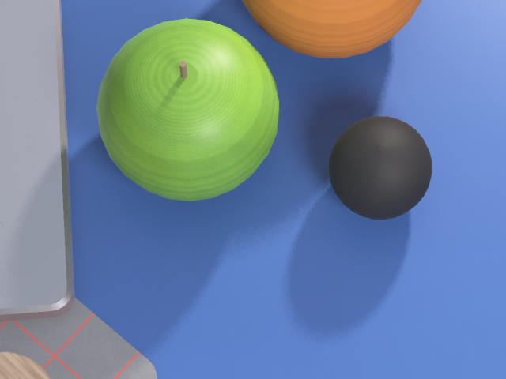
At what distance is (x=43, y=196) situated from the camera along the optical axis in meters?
0.77

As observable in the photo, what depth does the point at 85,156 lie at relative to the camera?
790mm

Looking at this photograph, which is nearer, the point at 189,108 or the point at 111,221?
the point at 189,108

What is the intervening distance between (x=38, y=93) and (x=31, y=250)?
0.07 metres

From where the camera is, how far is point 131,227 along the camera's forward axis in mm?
779

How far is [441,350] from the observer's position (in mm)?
759

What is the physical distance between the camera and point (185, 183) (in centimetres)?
74.2

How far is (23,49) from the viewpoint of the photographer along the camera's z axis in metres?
0.79

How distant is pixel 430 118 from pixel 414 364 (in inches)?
4.02

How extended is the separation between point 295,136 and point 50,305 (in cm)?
12.0

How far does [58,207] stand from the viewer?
770 millimetres

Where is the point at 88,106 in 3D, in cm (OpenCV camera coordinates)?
(-6.6, -3.3, 79.8)

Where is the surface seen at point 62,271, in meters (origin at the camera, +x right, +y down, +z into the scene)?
(-0.073, 0.031, 0.760)

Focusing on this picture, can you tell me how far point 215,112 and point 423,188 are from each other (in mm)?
87

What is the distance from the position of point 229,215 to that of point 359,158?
0.207 feet

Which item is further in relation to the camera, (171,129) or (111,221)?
(111,221)

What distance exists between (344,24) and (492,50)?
8.0 cm

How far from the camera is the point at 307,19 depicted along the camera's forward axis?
0.75m

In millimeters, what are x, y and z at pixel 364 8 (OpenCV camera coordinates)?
(42, -68, 751)

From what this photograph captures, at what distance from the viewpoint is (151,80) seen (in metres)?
0.73
